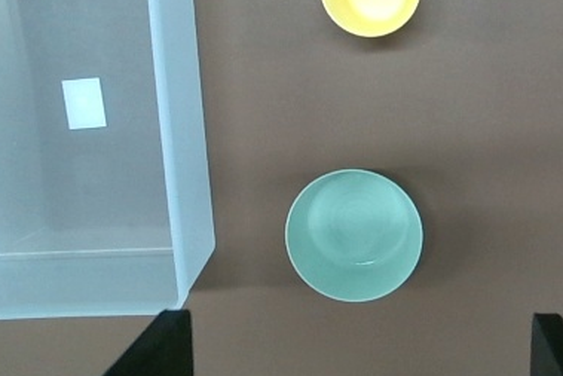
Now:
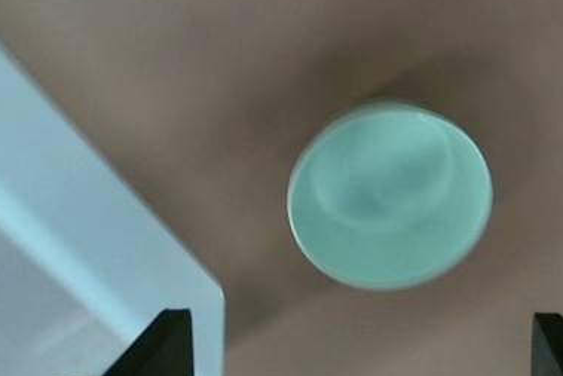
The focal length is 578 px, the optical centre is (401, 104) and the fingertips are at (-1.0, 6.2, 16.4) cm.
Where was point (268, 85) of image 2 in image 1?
[321, 131]
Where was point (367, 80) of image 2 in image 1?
[378, 159]
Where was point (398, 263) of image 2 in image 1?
[336, 285]
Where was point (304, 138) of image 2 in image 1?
[322, 174]
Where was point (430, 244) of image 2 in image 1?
[362, 283]
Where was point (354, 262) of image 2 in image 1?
[310, 268]
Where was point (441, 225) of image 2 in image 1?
[376, 275]
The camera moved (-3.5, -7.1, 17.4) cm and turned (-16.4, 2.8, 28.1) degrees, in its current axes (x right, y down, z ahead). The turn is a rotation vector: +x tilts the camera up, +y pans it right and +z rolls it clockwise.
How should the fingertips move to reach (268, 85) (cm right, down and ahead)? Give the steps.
Same point in image 1: (321, 131)
Lens distortion: small
With the camera's turn undone = (321, 131) rotated by (16.4, -2.8, -28.1) degrees = (273, 12)
Parallax in y = 12 - 85 = -73 px
Pixels from centre = 12 - 104 = -92 px
Depth = (focal length × move down - pixels from centre × move ahead) / parallax = (578 × (-7.1) - (-92) × 17.4) / (-73) = (-4103.8 - (-1600.8)) / (-73) = -2503 / (-73) = 34.3 cm
Right of the camera = (x - centre x) × depth / focal length = (268 - 401) × 34.3 / 578 = -7.9 cm
Down from the camera = (y - centre y) × depth / focal length = (85 - 104) × 34.3 / 578 = -1.1 cm
From the fingertips = (right, down, depth) - fingertips = (-7.9, -1.1, 34.3) - (-1.0, 6.2, 16.4) = (-6.9, -7.3, 17.9) cm
Between the fingers? no
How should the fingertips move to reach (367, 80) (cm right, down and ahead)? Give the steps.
Same point in image 1: (378, 159)
Lens distortion: small
With the camera's turn undone = (378, 159) rotated by (16.4, -2.8, -28.1) degrees = (339, 10)
Parallax in y = 10 - 80 = -70 px
Pixels from centre = 10 - 104 = -94 px
Depth = (focal length × move down - pixels from centre × move ahead) / parallax = (578 × (-7.1) - (-94) × 17.4) / (-70) = (-4103.8 - (-1635.6)) / (-70) = -2468.2 / (-70) = 35.3 cm
Right of the camera = (x - centre x) × depth / focal length = (367 - 401) × 35.3 / 578 = -2.1 cm
Down from the camera = (y - centre y) × depth / focal length = (80 - 104) × 35.3 / 578 = -1.5 cm
From the fingertips = (right, down, depth) - fingertips = (-2.1, -1.5, 35.3) - (-1.0, 6.2, 16.4) = (-1.1, -7.7, 18.9) cm
Between the fingers? no
